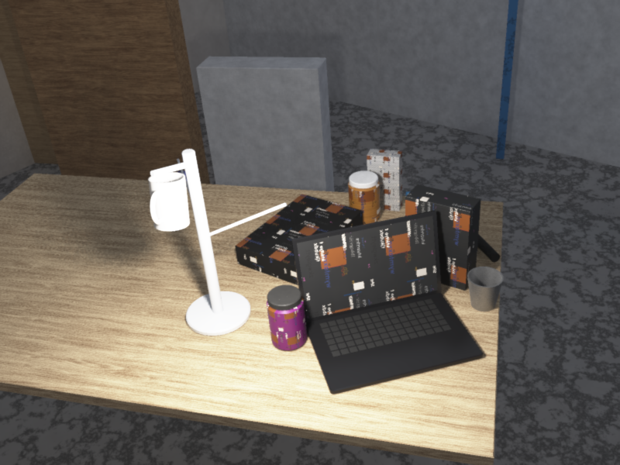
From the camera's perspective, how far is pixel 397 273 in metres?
1.51

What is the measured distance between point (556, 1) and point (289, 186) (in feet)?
5.93

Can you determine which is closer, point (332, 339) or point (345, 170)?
point (332, 339)

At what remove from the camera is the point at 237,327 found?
59.35 inches

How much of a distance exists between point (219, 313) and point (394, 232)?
0.44 meters

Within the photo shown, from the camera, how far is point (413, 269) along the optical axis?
151.4 cm

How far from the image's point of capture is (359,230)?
1.45 metres

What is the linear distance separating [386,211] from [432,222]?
41.2cm

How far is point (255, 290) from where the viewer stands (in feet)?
5.35

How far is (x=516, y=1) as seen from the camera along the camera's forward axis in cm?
351.6

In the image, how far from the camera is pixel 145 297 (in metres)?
1.64

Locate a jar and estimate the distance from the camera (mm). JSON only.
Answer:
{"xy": [365, 194], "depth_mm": 1783}

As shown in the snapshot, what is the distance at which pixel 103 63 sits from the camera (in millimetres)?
3484

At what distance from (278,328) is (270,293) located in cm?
7.6

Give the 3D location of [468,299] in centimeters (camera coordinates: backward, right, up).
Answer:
(-154.1, 36.2, -15.3)

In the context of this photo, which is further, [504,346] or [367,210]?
[504,346]

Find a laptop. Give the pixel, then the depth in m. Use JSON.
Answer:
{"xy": [378, 303], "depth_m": 1.522}

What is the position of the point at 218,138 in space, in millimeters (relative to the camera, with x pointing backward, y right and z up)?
(-3157, -430, 441)

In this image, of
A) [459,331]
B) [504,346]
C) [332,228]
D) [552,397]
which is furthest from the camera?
[504,346]
